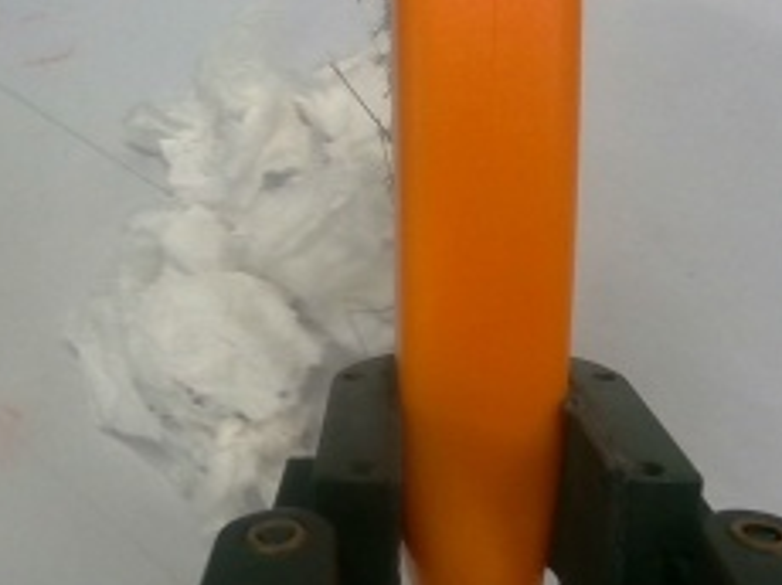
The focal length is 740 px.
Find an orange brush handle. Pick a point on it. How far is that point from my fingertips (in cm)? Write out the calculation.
Where the fingertips would meet: pixel (465, 420), depth ≈ 11.2 cm
Orange brush handle: pixel (484, 22), depth ≈ 8.1 cm
Ahead = object depth - fingertip depth = 8.1 - 11.2 = -3.1 cm
Right of the fingertips ≈ 0.0 cm
Down from the fingertips ≈ -4.6 cm
Total distance = √(ahead² + right² + down²) = √((-3.1)² + 0.0² + (-4.6)²) = 5.5 cm
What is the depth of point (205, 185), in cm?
24.4
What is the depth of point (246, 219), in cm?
23.5
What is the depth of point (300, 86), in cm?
25.0
